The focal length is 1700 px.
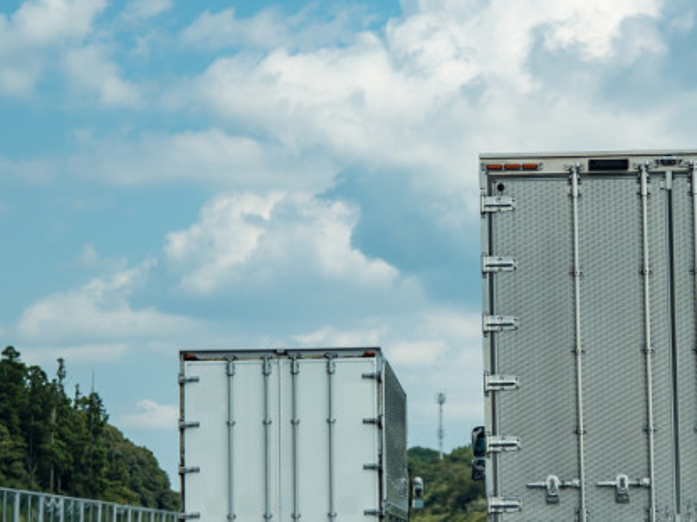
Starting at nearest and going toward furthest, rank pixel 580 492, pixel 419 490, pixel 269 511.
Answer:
pixel 580 492
pixel 269 511
pixel 419 490

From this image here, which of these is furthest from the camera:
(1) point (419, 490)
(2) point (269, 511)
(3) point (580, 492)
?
(1) point (419, 490)

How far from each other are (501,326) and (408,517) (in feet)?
47.6

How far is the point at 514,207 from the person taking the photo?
1148 centimetres

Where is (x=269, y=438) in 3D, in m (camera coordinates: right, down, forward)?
(-0.94, 2.13, 20.44)

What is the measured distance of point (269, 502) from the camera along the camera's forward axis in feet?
66.9

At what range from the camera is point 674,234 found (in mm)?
11419

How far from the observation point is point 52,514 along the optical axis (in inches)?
1683

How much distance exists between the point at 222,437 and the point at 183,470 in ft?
2.01

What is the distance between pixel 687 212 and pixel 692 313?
27.3 inches

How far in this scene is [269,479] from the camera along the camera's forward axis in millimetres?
20405

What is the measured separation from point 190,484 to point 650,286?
1023cm

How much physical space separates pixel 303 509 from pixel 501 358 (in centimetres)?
955

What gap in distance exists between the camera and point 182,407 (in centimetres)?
2050

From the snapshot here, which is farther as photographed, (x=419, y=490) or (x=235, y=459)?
(x=419, y=490)

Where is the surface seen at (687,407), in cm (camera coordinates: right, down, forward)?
(224, 97, 1116)

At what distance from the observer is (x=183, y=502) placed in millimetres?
20272

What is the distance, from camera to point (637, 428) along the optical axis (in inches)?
439

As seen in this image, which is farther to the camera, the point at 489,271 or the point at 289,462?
the point at 289,462

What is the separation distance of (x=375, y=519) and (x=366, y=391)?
153 cm

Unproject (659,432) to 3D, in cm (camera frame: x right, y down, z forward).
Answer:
(205, 113, 1116)

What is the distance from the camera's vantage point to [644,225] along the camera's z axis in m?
11.4
